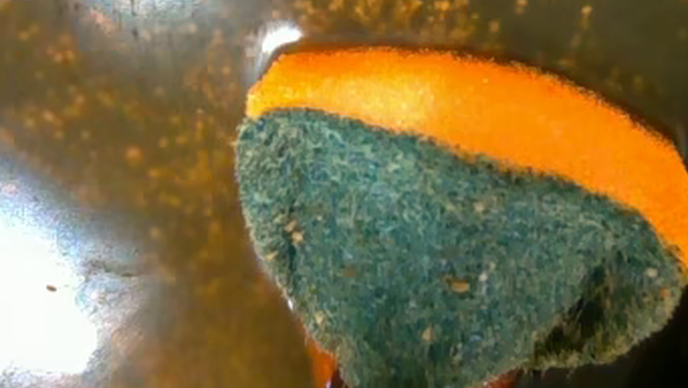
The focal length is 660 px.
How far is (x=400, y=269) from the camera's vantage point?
2.87 inches

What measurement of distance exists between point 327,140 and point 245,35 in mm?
22

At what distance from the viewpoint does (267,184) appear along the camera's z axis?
7.9cm

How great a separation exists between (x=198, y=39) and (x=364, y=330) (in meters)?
0.043

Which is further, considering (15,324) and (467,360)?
(15,324)

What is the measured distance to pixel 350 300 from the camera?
0.244ft

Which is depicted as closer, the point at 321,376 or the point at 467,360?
the point at 467,360

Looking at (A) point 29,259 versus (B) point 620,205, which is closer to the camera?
(B) point 620,205

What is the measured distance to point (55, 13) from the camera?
0.087 meters

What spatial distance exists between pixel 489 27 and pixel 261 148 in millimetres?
35

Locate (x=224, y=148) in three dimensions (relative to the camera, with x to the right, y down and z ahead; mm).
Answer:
(-16, -6, 91)

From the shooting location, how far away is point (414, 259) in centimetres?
7.3

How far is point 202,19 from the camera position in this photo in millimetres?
87

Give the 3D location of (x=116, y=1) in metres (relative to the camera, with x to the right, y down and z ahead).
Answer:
(-0.029, -0.025, 0.086)

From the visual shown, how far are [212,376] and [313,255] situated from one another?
3.4cm

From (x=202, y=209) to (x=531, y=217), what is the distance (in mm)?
46

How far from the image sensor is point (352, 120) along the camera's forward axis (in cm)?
7.5

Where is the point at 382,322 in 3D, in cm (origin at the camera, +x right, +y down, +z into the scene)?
(0.4, 1.4, 7.3)

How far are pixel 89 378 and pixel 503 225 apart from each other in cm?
6.5

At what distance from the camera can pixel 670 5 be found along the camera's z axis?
0.280 feet

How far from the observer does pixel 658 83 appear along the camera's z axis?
0.088m
